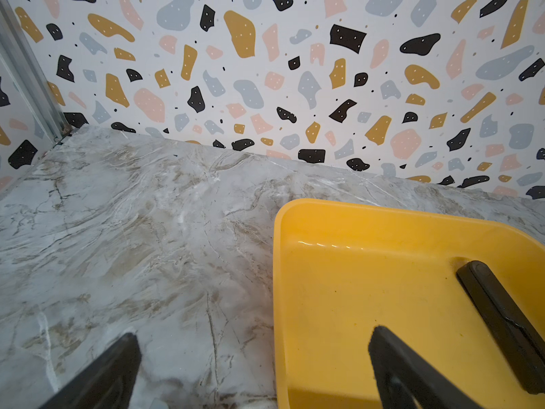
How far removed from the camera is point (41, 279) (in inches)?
9.43

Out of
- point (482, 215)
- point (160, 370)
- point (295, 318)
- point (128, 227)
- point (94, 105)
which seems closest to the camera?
point (160, 370)

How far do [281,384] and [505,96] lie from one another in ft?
1.736

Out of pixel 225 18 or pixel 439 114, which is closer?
pixel 225 18

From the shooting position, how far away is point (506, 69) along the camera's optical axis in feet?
1.285

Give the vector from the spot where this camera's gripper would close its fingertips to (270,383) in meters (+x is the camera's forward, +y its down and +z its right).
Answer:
(0.131, 0.114, 0.007)

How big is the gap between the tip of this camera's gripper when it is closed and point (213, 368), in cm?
17.1

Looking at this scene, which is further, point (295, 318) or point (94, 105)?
point (94, 105)

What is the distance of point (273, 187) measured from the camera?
41.0 cm

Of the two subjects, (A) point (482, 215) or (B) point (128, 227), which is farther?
(A) point (482, 215)

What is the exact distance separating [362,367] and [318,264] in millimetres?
112

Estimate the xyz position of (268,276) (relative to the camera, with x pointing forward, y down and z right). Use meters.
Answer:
(0.298, 0.089, -0.007)

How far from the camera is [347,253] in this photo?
0.333 m

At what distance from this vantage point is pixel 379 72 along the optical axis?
0.391 meters

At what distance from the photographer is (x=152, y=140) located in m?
0.437

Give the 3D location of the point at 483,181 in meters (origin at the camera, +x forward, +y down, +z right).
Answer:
(0.523, -0.043, 0.433)

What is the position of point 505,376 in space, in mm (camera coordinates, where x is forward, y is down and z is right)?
(268, 175, 251)

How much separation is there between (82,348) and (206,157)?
0.319 meters

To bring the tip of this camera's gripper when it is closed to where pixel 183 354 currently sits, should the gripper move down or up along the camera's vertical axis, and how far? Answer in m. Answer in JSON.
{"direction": "down", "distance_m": 0.091}

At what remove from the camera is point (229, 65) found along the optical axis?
37.9 cm

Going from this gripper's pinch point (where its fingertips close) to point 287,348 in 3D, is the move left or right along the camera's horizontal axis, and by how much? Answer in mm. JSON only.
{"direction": "right", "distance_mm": 24}

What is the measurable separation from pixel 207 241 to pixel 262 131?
0.241 meters

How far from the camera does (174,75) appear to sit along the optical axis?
1.271 feet

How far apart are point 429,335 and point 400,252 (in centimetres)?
10.3

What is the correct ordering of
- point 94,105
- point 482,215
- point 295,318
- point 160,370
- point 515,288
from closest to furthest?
point 160,370, point 295,318, point 515,288, point 94,105, point 482,215

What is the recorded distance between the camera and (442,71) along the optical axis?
1.286 ft

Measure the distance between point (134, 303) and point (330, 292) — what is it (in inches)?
9.22
